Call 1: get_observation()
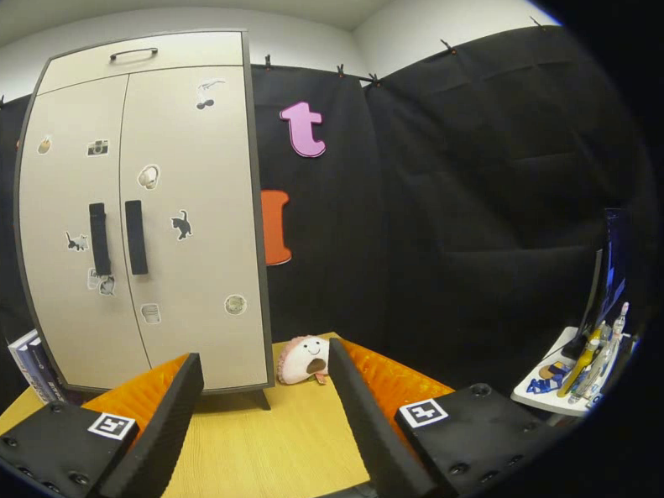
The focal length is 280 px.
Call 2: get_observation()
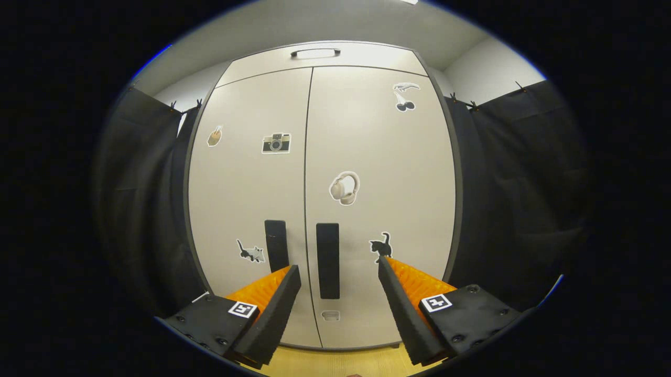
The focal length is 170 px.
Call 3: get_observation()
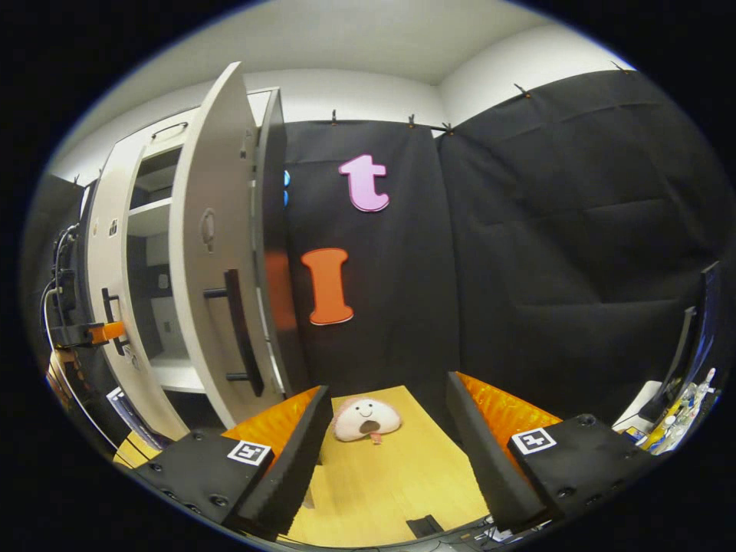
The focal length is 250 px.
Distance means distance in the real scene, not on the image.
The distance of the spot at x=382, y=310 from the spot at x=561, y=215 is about 862 mm.
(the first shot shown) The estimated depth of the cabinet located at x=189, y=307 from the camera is 474 mm.
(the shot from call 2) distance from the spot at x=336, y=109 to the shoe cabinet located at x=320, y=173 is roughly 134 mm
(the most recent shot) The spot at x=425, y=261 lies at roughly 1105 mm from the camera.
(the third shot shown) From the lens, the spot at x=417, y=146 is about 1091 mm away.
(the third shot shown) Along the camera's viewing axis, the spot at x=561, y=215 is 672 mm out.
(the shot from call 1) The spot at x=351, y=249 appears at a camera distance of 1362 mm.
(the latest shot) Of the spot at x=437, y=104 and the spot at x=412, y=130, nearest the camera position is the spot at x=412, y=130.
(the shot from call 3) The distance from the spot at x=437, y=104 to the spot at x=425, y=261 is 1446 mm.
